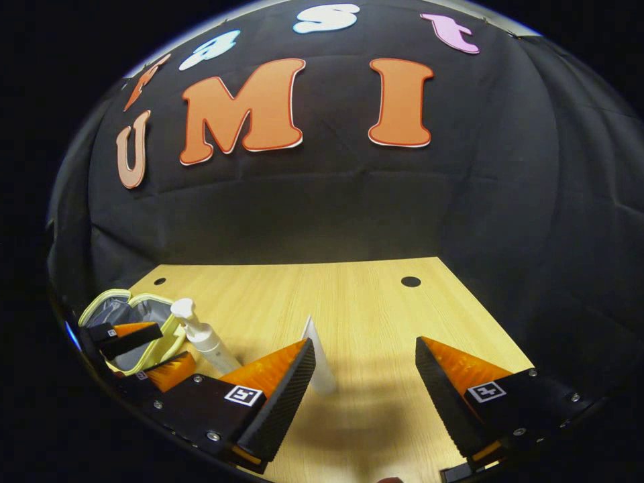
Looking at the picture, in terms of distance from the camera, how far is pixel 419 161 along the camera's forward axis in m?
0.476

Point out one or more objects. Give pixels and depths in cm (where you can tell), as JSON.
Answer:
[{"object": "white tube", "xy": [318, 362]}, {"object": "suitcase", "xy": [104, 310]}, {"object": "bottle", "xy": [200, 339], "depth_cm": 22.8}]

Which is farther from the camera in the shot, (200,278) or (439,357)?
(200,278)

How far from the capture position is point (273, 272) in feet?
2.096

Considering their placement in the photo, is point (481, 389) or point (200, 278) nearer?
point (481, 389)

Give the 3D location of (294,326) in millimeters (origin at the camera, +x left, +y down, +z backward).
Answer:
(62, 195, -410)

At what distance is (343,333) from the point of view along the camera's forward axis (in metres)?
0.376

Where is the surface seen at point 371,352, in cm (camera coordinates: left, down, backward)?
(-7.8, 21.7, -32.0)

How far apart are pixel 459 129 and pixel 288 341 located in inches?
27.62

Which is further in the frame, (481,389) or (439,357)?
(439,357)

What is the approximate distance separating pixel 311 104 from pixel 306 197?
272 mm

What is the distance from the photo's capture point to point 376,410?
8.03 inches

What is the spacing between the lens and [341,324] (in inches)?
15.87

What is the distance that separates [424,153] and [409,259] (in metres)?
0.370

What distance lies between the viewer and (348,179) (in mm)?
515

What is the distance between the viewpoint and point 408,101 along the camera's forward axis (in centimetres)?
39.1

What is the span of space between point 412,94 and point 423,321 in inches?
23.75

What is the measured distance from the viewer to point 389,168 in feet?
1.617
